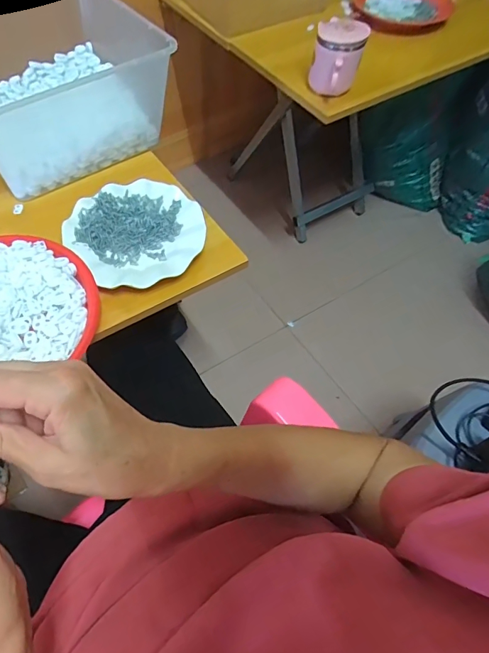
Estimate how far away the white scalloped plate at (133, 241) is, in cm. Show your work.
Edges: (61, 234), (206, 234)
Actual span ≈ 19.2 cm
Apparent span = 206 - 61 = 145 px
Focal length ≈ 410 px
Depth = focal length × actual span / apparent span = 410 × 19.2 / 145 = 54.3 cm
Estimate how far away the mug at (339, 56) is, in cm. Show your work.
Edges: (346, 17), (331, 97)
Actual span ≈ 13.5 cm
Apparent span = √((346 - 331)² + (97 - 17)²) = 81 px
Depth = focal length × actual span / apparent span = 410 × 13.5 / 81 = 68.3 cm
